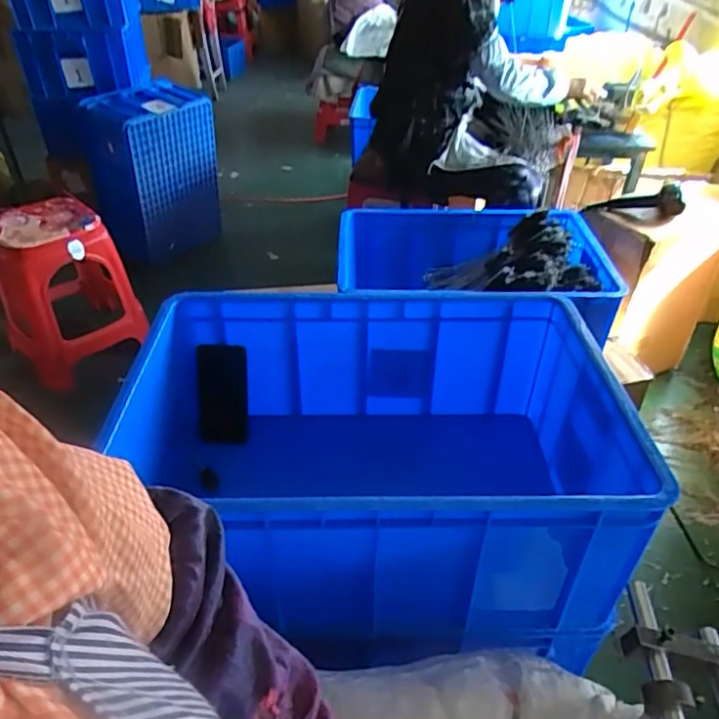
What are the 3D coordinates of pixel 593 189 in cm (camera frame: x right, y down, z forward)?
(79.7, -58.1, 200.7)

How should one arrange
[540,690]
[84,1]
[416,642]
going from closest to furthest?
[540,690]
[416,642]
[84,1]

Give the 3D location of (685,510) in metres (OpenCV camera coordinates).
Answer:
(0.817, 0.378, 1.477)

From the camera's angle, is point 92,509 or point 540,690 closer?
point 92,509

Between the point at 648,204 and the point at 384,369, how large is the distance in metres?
1.043

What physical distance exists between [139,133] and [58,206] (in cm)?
50.0

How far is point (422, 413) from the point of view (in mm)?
1039

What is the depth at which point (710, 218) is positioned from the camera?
1580mm

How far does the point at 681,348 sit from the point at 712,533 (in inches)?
26.16

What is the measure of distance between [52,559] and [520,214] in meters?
1.526

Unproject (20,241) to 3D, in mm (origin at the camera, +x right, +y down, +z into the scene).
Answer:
(-978, -339, 1697)

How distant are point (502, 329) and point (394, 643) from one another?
19.24 inches

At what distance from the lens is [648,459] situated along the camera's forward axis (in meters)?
0.624

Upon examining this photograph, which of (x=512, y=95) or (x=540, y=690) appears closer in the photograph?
(x=540, y=690)

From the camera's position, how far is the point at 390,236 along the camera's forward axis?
1670mm

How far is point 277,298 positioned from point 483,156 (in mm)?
1090

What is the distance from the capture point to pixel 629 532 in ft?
2.012

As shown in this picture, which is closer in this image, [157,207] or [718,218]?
[718,218]

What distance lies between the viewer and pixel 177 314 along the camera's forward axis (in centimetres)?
92.2

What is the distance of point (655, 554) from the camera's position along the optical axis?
4.644 feet

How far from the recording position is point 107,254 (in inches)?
73.32

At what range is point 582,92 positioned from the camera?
1.743 meters

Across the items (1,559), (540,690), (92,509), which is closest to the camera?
(1,559)
